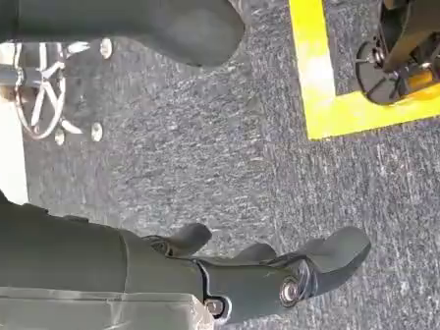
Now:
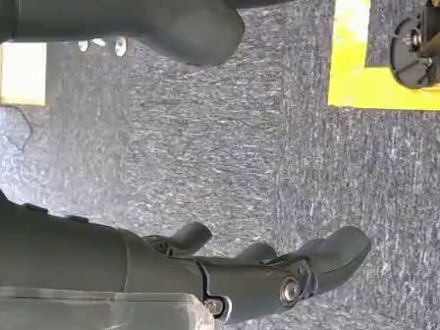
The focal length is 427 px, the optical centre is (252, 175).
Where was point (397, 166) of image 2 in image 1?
[390, 182]
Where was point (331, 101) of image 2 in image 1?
[311, 135]
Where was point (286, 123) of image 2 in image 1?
[272, 166]
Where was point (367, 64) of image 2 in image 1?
[338, 93]
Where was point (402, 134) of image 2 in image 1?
[386, 150]
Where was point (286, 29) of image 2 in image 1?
[253, 80]
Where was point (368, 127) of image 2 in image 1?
[353, 151]
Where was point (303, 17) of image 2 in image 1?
[268, 64]
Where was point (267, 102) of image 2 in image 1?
[249, 151]
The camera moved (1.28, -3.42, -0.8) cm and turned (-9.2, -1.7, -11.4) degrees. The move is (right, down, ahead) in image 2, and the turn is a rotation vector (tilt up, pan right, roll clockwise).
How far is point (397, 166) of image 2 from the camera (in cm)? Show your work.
In image 1: (390, 182)
Lens distortion: small
With the camera's turn undone = (390, 182) rotated by (9.2, 1.7, 11.4) degrees = (408, 142)
Parallax in y = 142 − 166 = -24 px
Pixels from centre = 142 − 175 = -33 px
Depth = (focal length × move down − pixels from centre × move ahead) / parallax = (427 × (-3.42) − (-33) × (-0.8)) / (-24) = (-1460.34 − 26.4) / (-24) = -1486.74 / (-24) = 61.9 cm
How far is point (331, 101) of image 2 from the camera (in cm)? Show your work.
In image 1: (311, 135)
Lens distortion: small
With the camera's turn undone = (311, 135) rotated by (9.2, 1.7, 11.4) degrees = (340, 79)
Parallax in y = 79 − 101 = -22 px
Pixels from centre = 79 − 175 = -96 px
Depth = (focal length × move down − pixels from centre × move ahead) / parallax = (427 × (-3.42) − (-96) × (-0.8)) / (-22) = (-1460.34 − 76.8) / (-22) = -1537.14 / (-22) = 69.9 cm
